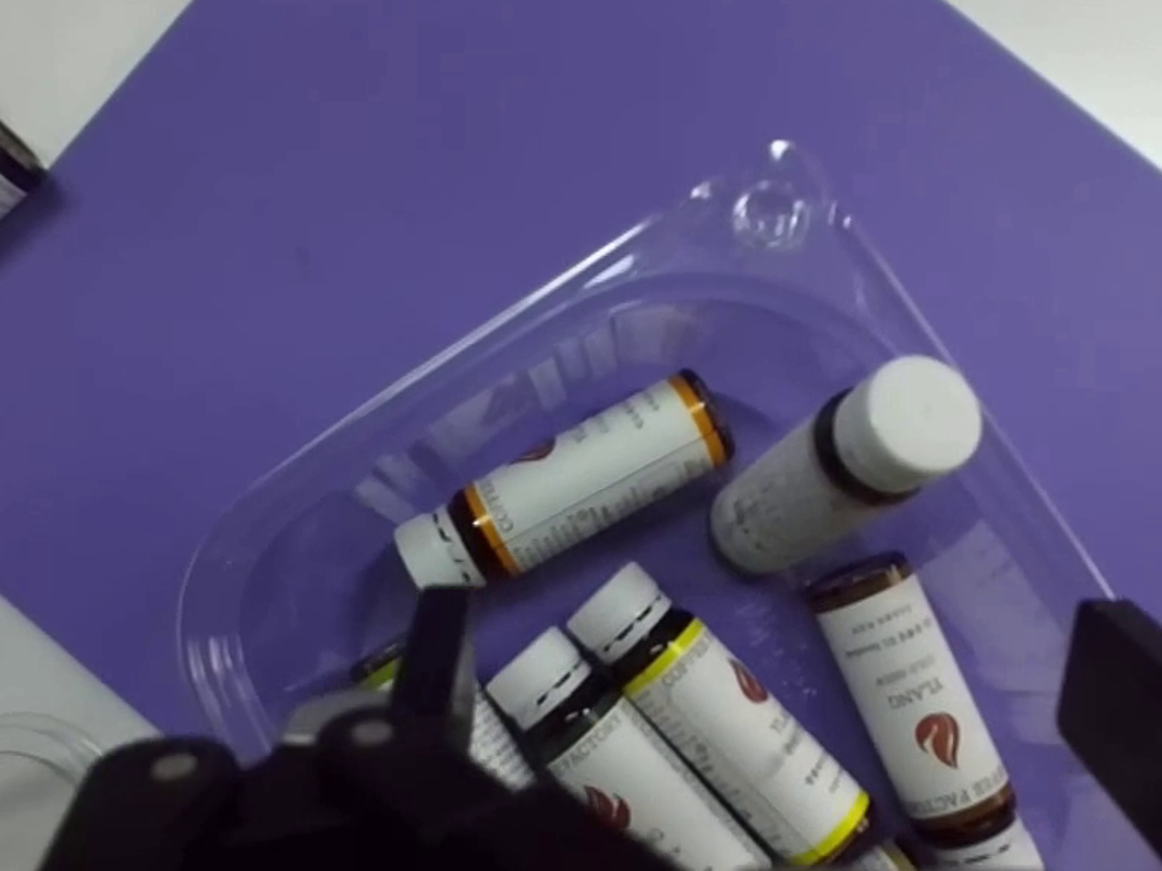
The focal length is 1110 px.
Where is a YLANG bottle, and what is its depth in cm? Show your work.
Location: (909, 699)
Opposite edges: (876, 750), (976, 703)
Size in pixels = √((976 - 876)² + (750 - 703)²) = 110 px
Actual size ≈ 2.4 cm
Depth = focal length · actual size / size in pixels = 1110 · 2.4 / 110 = 24.2 cm
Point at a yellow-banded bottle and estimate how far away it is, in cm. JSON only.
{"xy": [750, 752], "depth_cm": 23.7}
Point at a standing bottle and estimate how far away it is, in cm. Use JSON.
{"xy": [829, 480], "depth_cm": 19.4}
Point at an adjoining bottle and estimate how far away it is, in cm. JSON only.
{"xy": [662, 805], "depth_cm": 23.9}
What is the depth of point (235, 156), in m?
0.275
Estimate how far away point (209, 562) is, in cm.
27.2
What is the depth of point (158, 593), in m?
0.272
